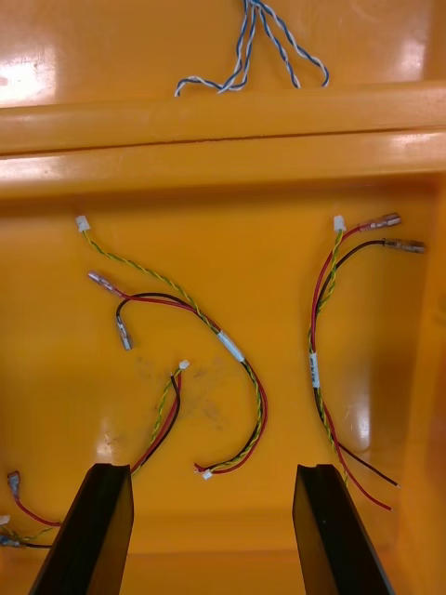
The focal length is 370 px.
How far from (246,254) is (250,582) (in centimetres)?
23.7

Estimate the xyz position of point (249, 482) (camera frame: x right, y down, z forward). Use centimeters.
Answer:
(2.4, 13.2, 25.8)

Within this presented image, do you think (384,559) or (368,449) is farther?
(384,559)

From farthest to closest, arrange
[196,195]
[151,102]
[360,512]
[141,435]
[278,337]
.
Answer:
[360,512] → [141,435] → [278,337] → [196,195] → [151,102]

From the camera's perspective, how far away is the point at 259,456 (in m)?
0.252

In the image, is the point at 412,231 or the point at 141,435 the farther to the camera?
the point at 141,435

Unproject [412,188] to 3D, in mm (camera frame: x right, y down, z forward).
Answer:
(108, -60, 199)

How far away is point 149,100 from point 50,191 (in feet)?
0.164

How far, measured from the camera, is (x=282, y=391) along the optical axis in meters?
0.237

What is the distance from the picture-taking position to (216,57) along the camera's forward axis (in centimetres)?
18.0

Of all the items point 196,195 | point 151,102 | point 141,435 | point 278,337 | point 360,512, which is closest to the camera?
point 151,102

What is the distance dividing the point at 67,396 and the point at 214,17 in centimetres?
23.0

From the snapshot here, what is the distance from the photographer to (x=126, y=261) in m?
0.210

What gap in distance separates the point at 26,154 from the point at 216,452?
0.209 meters

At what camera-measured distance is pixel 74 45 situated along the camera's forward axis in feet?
0.588

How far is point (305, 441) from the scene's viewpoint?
9.77 inches

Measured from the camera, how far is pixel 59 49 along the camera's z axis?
180 millimetres

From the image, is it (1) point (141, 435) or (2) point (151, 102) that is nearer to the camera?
(2) point (151, 102)

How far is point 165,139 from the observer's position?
0.133m

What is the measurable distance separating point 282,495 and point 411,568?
10.3 centimetres

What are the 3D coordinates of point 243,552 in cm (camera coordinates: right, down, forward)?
(2.2, 19.5, 27.7)

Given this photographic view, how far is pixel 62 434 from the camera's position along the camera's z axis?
0.810ft
